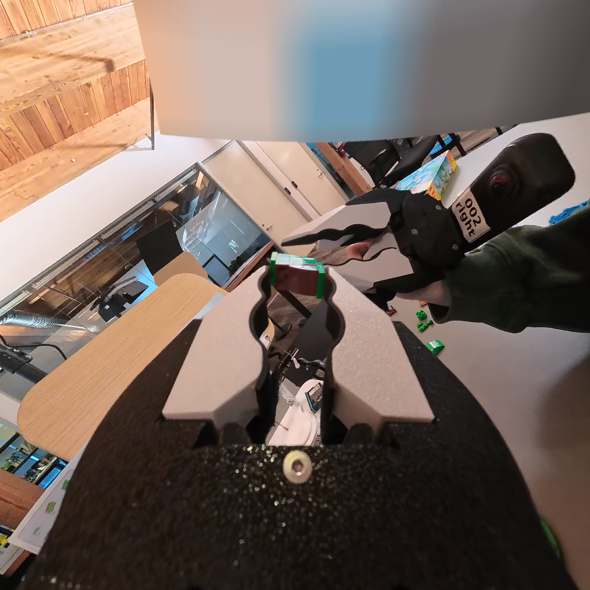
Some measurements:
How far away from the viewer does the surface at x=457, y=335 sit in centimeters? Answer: Looks like 38.2 centimetres.
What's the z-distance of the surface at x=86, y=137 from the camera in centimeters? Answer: The camera is 323.2 centimetres from the surface at x=86, y=137.
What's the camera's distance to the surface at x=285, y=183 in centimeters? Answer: 477.9 centimetres from the camera.
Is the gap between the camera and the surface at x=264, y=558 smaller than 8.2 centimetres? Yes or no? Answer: Yes.
